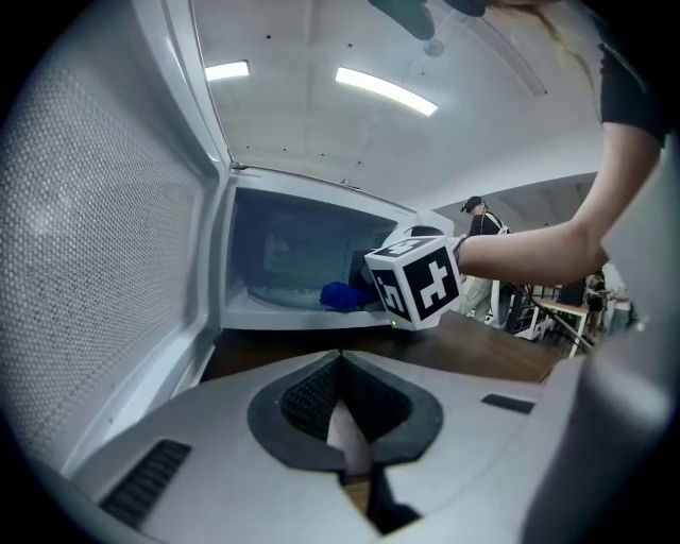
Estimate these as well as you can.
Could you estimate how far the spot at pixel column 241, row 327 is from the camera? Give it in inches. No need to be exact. 8 in.
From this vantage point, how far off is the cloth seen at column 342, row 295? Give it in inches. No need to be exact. 11 in.
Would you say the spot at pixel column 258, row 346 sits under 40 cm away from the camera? Yes.
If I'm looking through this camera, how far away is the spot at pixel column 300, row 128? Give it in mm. 2847 mm.
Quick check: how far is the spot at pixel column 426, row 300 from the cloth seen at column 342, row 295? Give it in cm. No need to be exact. 16 cm.
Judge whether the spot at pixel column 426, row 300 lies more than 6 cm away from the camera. Yes.
